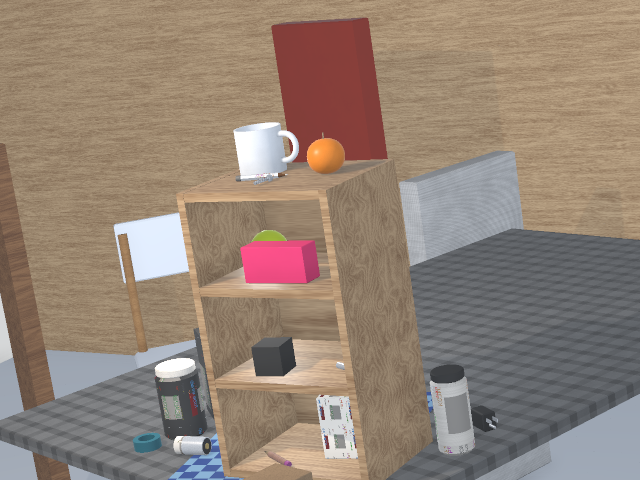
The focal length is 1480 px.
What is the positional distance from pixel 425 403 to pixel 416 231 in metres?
1.40

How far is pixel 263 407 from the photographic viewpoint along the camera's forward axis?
103.67 inches

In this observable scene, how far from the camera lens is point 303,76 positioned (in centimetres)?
420.4

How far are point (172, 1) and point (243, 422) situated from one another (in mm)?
3123

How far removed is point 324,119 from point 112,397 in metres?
1.36

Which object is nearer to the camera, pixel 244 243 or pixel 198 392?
pixel 244 243

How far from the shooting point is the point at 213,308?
2510 millimetres

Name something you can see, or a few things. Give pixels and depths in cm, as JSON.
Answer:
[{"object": "battery", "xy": [192, 445], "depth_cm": 266.6}, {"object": "charger", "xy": [483, 418], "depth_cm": 257.8}]

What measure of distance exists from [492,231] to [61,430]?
1558 millimetres

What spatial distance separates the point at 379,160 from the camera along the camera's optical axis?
2.48 metres

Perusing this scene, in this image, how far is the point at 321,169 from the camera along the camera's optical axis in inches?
94.60

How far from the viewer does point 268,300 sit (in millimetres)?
2647

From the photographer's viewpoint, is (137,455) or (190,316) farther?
(190,316)

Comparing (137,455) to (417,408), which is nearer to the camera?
(417,408)

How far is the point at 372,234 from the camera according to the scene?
7.895 ft

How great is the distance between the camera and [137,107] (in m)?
5.67

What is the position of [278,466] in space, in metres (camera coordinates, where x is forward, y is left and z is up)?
(2.381, 0.067, -0.364)

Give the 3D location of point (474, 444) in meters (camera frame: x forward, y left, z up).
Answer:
(2.509, -0.262, -0.346)
